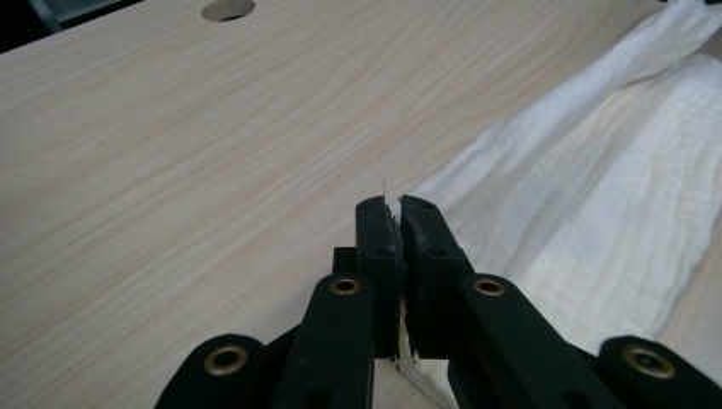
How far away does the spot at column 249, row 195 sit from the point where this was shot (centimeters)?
20.3cm.
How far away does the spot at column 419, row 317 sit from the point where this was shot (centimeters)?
7.9cm.
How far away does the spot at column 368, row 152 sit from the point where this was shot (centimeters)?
21.8cm.
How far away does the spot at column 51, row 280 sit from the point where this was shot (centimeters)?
17.6cm.
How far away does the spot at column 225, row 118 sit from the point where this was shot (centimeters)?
24.3cm.
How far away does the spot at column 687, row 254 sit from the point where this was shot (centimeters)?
16.8cm.
